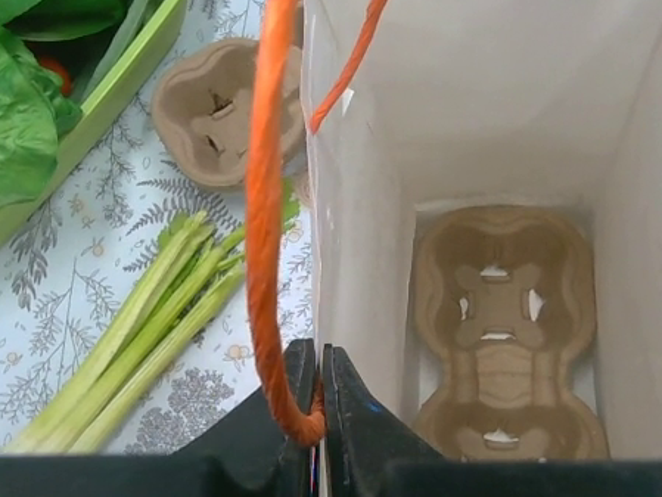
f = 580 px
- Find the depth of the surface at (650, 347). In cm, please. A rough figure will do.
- ~22cm
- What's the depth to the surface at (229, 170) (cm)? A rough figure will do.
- ~43cm
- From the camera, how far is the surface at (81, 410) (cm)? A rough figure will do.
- ~41cm
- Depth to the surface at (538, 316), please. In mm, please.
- ~303mm
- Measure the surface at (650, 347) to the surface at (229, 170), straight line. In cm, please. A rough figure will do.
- ~30cm
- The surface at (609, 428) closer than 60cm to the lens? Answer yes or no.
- yes
